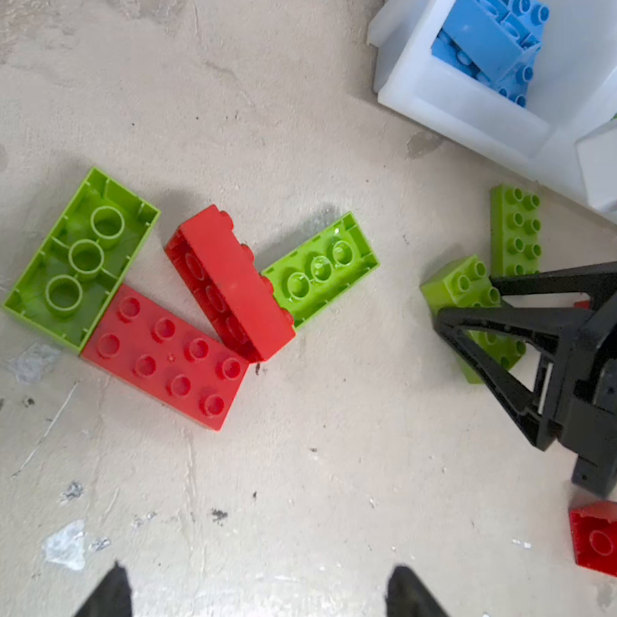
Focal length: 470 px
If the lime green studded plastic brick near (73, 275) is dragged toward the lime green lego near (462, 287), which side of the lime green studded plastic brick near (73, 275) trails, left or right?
left
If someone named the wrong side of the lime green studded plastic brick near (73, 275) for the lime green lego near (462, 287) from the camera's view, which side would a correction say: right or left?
right
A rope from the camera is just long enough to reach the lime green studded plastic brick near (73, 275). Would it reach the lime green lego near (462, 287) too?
no
